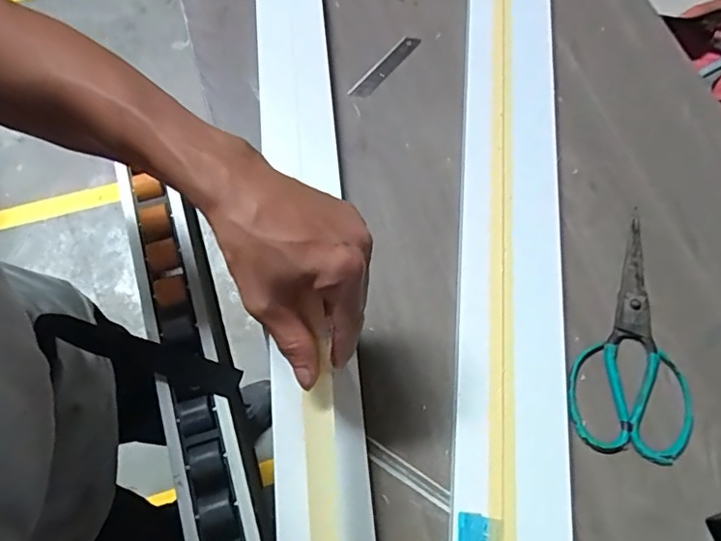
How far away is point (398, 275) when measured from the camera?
480 mm

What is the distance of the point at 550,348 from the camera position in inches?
17.61

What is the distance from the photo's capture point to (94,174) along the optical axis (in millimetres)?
1596

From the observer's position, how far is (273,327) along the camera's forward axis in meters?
0.322

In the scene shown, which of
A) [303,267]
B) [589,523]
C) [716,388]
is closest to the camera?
[303,267]

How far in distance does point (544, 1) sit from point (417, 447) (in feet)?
1.576

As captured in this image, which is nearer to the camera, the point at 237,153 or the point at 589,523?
the point at 237,153

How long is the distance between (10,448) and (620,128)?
571 mm

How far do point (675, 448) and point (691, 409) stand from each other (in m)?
0.039

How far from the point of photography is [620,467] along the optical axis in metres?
0.423

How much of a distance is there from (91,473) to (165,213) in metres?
0.247

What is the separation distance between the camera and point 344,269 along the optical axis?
1.013 ft

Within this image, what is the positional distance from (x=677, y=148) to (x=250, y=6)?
451 mm

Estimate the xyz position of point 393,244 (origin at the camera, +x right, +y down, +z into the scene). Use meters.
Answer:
(0.029, -0.022, 0.492)

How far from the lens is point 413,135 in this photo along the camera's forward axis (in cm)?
54.1

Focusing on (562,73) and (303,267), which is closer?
(303,267)

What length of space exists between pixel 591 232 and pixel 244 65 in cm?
38.4

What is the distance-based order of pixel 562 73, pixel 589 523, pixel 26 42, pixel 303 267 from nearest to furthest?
pixel 303 267 < pixel 26 42 < pixel 589 523 < pixel 562 73

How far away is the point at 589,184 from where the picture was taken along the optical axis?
0.533 metres

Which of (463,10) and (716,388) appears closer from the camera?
(716,388)

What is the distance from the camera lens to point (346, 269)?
310 mm

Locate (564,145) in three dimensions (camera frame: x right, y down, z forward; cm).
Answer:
(19.9, -12.2, 54.8)

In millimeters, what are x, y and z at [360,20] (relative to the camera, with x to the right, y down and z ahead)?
(-1, -270, 609)
